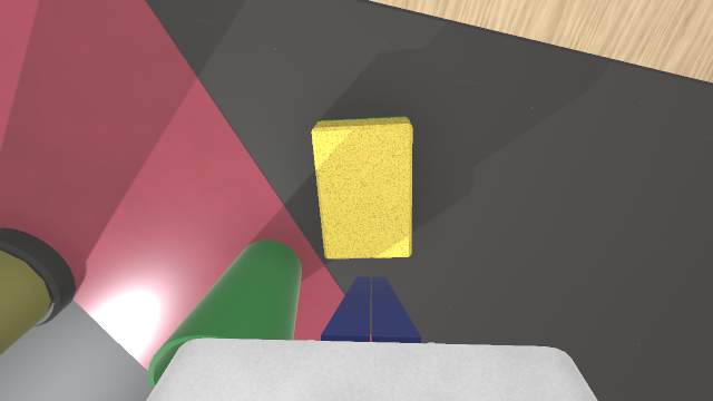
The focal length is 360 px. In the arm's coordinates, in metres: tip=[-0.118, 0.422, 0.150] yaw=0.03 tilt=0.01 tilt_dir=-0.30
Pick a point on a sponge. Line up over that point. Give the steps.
Sponge: pixel (364, 186)
Going straight down, the gripper lands at: (371, 194)
Error right in the image ≈ -0.004 m
Error up in the image ≈ 0.006 m
Image right, in the arm's axes = (cos(yaw), sin(yaw)) = (cos(0.03), sin(0.03)) = (1.000, 0.030)
Image up, in the arm's axes = (-sin(yaw), cos(yaw)) = (-0.030, 1.000)
Move = error right * image right + error up * image up = -0.004 * (1.000, 0.030) + 0.006 * (-0.030, 1.000) = (-0.004, 0.006) m
New position = tip + move = (-0.118, 0.422) + (-0.004, 0.006) = (-0.122, 0.428) m
Distance to move = sqrt((-0.004)^2 + 0.006^2) = 0.007 m
Lined up already (within 0.02 m)? 0.007 < 0.02, so yes
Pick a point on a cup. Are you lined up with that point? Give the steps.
Cup: pixel (242, 303)
Going straight down, the gripper lands at: (371, 194)
Error right in the image ≈ -0.074 m
Error up in the image ≈ -0.046 m
Image right, in the arm's axes = (cos(yaw), sin(yaw)) = (cos(0.03), sin(0.03)) = (1.000, 0.030)
Image up, in the arm's axes = (-sin(yaw), cos(yaw)) = (-0.030, 1.000)
Move = error right * image right + error up * image up = -0.074 * (1.000, 0.030) + (-0.046) * (-0.030, 1.000) = (-0.073, -0.048) m
New position = tip + move = (-0.118, 0.422) + (-0.073, -0.048) = (-0.191, 0.374) m
Distance to move = sqrt((-0.073)^2 + (-0.048)^2) = 0.087 m
Lined up (within 0.02 m)? 0.087 >= 0.02, so no
